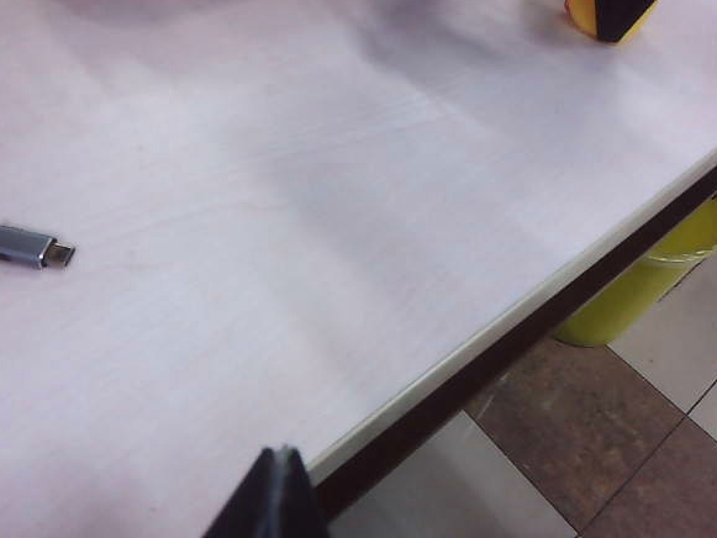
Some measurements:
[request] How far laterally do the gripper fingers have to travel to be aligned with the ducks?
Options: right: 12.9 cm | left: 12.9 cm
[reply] right: 12.9 cm
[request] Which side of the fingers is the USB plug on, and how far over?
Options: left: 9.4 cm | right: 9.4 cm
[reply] left: 9.4 cm
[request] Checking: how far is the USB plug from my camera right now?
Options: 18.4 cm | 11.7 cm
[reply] 18.4 cm
